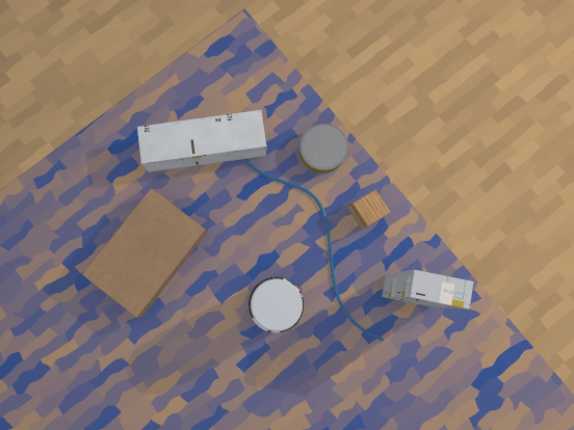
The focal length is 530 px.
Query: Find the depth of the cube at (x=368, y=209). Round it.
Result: 92 centimetres
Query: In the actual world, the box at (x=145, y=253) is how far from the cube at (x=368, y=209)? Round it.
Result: 39 centimetres
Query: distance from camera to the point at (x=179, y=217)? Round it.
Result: 90 centimetres
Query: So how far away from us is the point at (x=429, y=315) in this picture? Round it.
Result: 94 centimetres
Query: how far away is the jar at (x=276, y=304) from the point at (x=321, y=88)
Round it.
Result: 114 centimetres
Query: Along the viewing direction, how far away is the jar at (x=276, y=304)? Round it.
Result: 80 centimetres
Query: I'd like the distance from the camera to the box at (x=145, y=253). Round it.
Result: 89 centimetres
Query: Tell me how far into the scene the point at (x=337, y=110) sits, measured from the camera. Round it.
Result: 178 centimetres
